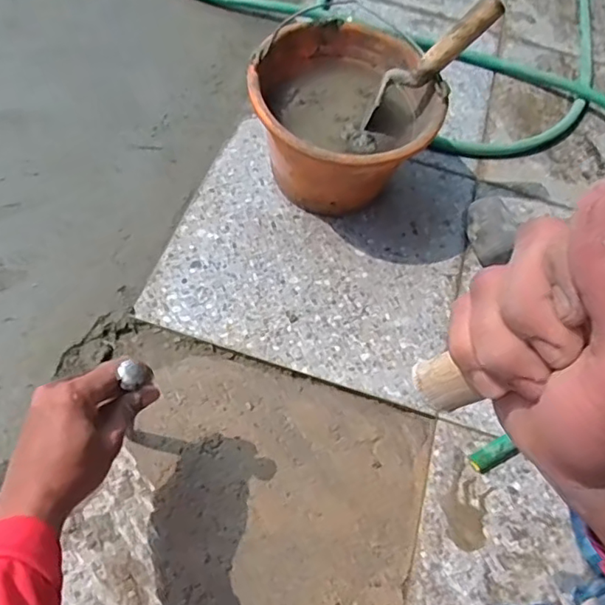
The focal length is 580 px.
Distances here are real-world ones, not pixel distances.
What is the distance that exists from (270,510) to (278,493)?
0.061 ft

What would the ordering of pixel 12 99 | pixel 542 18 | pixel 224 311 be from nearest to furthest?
pixel 224 311 → pixel 12 99 → pixel 542 18

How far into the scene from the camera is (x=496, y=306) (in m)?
0.228

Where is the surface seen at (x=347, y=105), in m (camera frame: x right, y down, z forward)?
(0.059, -0.260, 0.767)

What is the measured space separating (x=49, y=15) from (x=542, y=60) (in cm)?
86.9

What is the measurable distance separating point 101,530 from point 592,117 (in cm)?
95.9

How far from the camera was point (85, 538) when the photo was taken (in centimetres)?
55.8

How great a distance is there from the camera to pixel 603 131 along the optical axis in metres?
0.964

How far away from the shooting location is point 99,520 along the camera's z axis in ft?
1.866

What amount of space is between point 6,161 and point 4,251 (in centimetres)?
16.4

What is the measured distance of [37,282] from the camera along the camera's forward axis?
69.0 cm

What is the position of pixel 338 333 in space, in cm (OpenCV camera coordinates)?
(4.4, 3.8, 70.8)

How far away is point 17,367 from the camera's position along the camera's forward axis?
2.078 ft

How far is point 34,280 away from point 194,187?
244 millimetres

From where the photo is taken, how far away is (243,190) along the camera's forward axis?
2.645ft

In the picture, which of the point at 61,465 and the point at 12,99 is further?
the point at 12,99

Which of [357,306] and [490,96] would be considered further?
[490,96]

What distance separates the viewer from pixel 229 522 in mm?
582

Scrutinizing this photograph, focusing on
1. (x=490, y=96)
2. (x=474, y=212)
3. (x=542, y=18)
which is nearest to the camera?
(x=474, y=212)

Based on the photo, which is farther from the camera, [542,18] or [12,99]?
[542,18]

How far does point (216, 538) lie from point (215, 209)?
0.420m

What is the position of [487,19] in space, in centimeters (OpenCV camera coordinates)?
(21.1, -32.3, 66.9)

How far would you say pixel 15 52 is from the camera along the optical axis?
919 millimetres
